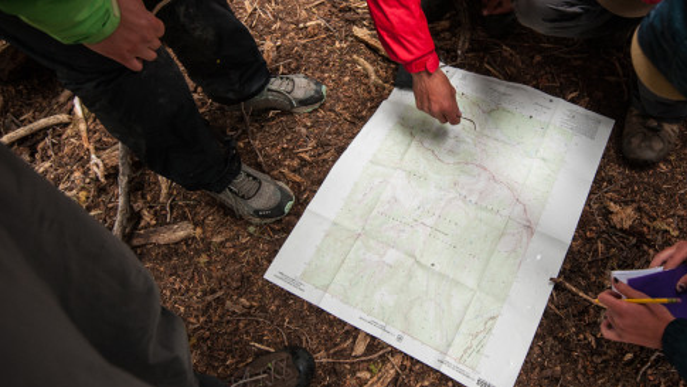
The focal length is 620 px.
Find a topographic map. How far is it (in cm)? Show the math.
Position in the image: (451, 227)
Opposite edges: (349, 321), (578, 108)
Apparent size = sqrt((578 - 349)^2 + (321 - 108)^2) = 313 px
Physical size: about 64.5 cm
Depth = focal length * physical size / apparent size = 620 * 64.5 / 313 = 127.8 cm
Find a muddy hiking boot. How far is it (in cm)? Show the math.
Position in the image: (257, 196)
Opposite edges: (210, 192), (293, 203)
Apparent size = sqrt((293 - 210)^2 + (203 - 192)^2) = 84 px
Physical size: about 17.2 cm
Depth = focal length * physical size / apparent size = 620 * 17.2 / 84 = 127.0 cm
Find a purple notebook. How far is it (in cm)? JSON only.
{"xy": [666, 289], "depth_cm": 114.7}
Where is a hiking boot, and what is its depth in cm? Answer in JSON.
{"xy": [275, 380], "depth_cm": 113.8}
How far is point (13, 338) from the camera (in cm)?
52.2
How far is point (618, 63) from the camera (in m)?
1.461
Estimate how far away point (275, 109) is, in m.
1.409
